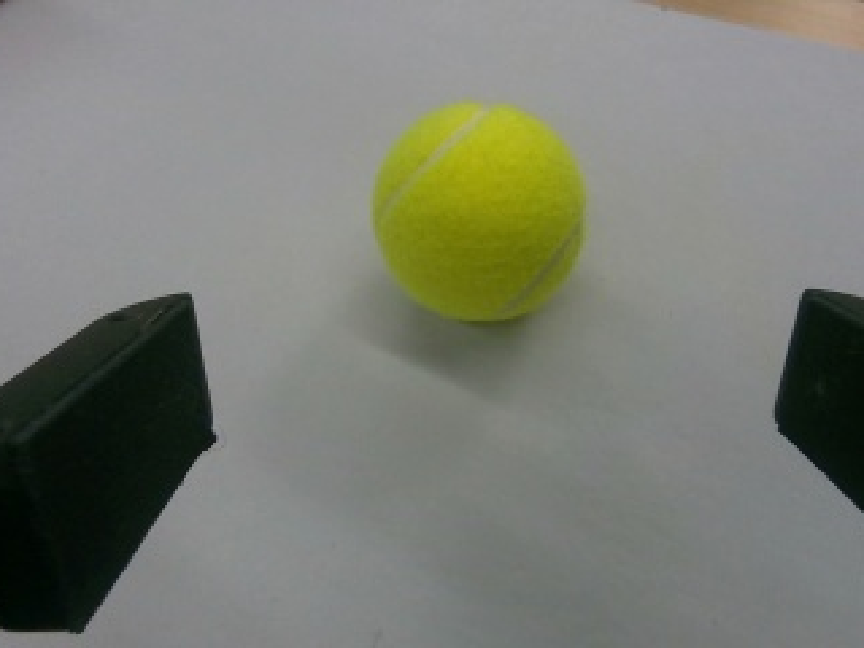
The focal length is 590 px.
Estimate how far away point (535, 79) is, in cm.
28.6
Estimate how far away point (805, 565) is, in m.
0.16
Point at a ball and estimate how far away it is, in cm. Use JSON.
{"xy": [481, 195], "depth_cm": 15.6}
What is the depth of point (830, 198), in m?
0.23
